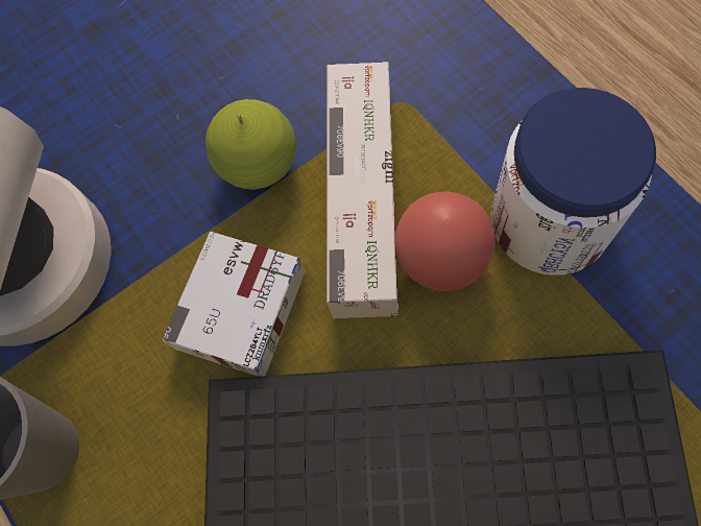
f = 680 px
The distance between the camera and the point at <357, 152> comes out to 474 mm.
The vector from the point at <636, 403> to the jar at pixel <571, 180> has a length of 155 mm.
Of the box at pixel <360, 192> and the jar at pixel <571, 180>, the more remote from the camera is the box.
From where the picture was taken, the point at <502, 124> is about 522 mm away.
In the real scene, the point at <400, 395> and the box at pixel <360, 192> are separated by 138 mm, point to point.
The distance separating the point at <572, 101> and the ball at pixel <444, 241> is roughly 112 mm.
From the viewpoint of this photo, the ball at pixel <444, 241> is 421 mm away.
